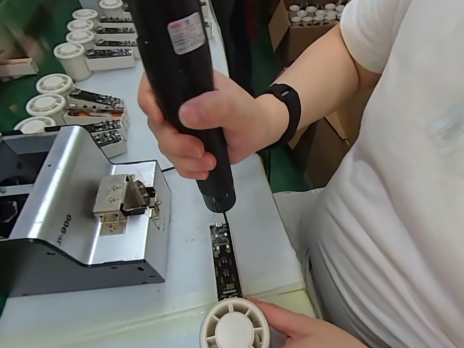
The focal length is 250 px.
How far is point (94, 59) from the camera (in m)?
0.52
